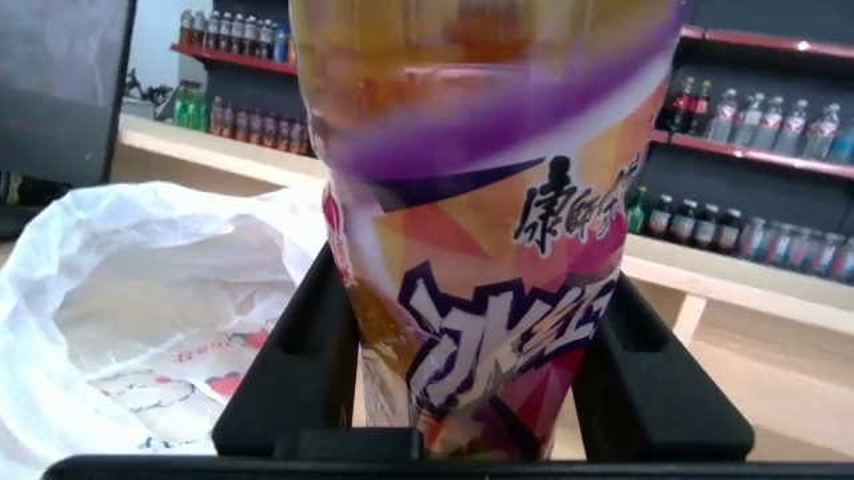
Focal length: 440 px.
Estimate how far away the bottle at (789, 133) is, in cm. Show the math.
Actual size ≈ 22.1 cm
Edge pixels: (782, 154), (803, 99)
Size in the image = √((803 − 782)² + (154 − 99)²) = 59 px
Distance from the camera = focal length × actual size / size in the image = 440 × 22.1 / 59 = 164.8 cm
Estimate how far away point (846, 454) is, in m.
0.467
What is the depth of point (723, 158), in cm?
170.2
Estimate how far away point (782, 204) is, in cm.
167.2
